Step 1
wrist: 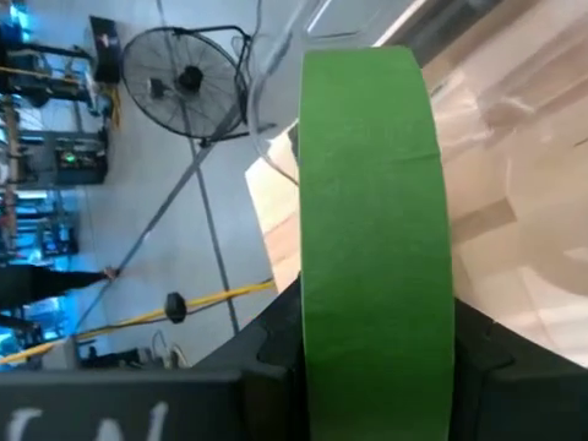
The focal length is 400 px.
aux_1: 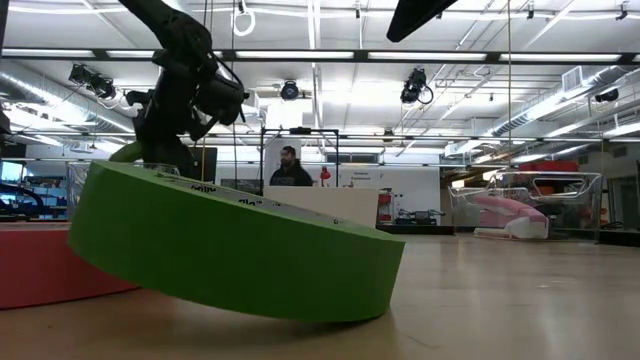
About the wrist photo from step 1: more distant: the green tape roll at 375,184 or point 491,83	point 491,83
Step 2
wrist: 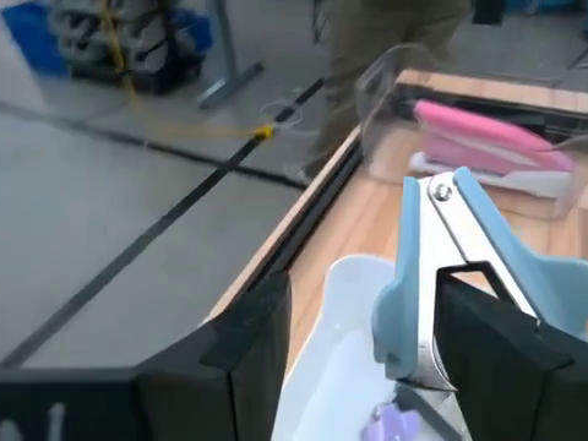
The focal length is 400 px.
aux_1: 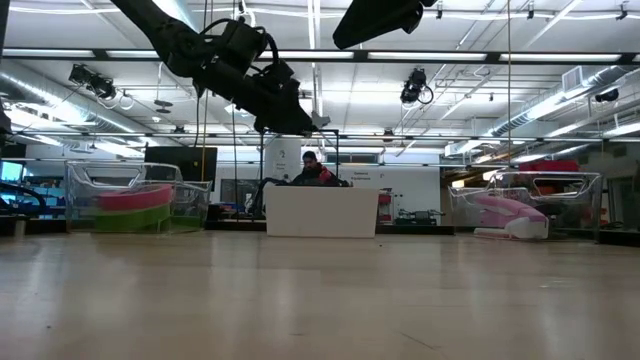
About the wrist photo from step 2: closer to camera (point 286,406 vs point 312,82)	point 286,406
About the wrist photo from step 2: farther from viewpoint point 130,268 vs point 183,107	point 183,107
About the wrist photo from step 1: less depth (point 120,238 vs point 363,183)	point 363,183
